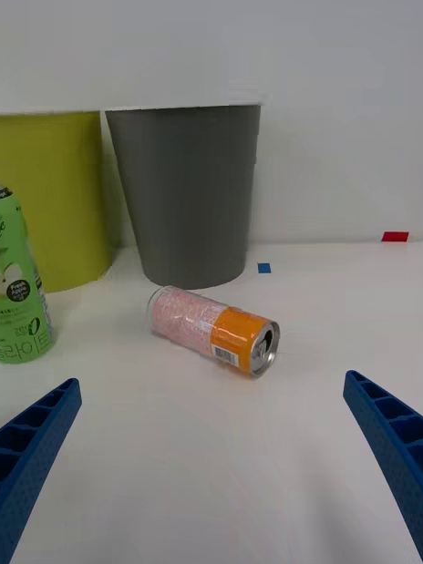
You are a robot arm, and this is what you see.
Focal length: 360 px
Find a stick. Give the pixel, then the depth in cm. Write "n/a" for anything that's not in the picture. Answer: n/a
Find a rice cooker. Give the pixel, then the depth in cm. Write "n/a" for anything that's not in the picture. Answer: n/a
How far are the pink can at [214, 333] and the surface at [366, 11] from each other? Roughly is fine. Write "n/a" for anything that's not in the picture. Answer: 49 centimeters
